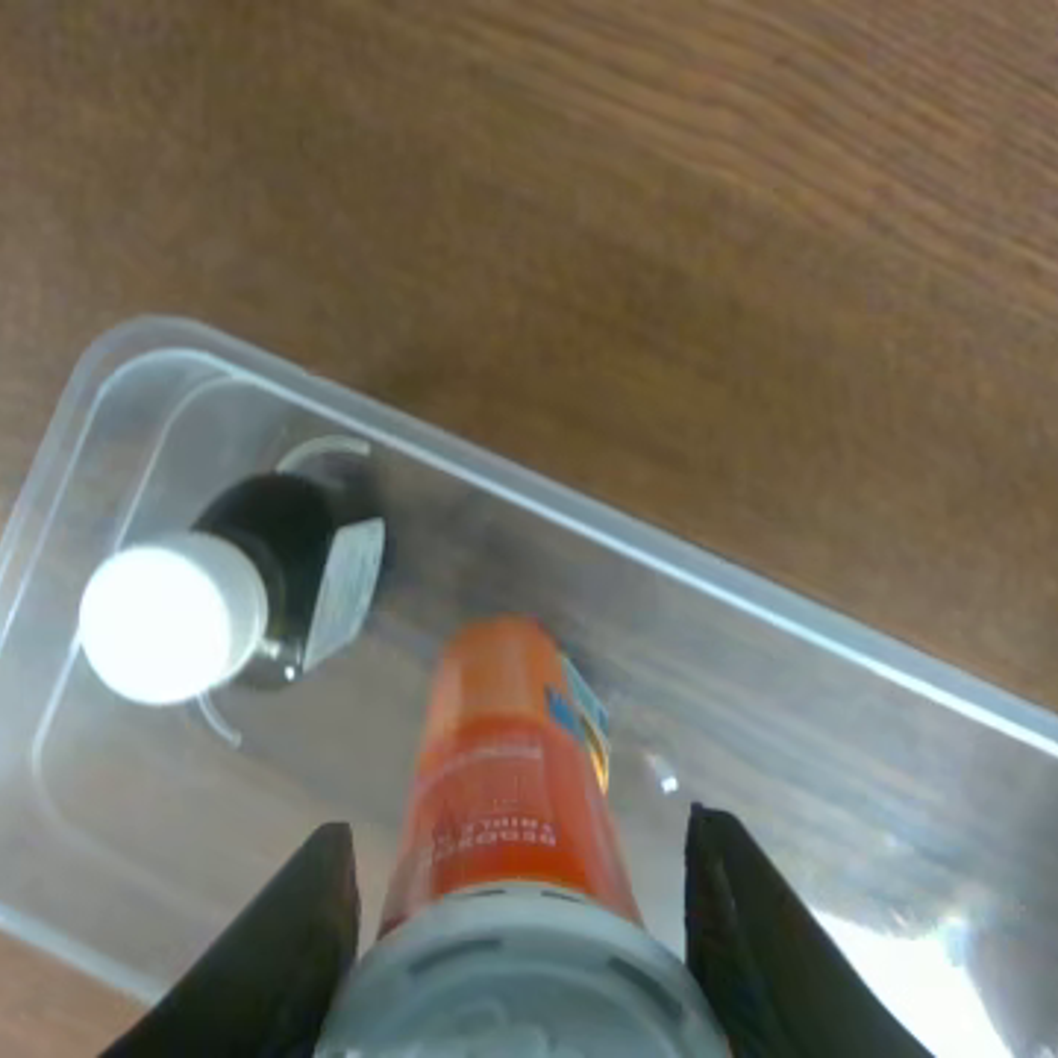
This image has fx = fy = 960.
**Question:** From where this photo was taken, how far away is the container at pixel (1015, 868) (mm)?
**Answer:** Estimated at 278mm.

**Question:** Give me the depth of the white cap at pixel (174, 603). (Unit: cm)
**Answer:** Roughly 17.1cm from the viewpoint.

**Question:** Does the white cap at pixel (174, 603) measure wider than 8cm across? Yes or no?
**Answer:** No

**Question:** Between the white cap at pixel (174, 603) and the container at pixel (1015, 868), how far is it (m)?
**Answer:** Estimated: 0.252m.

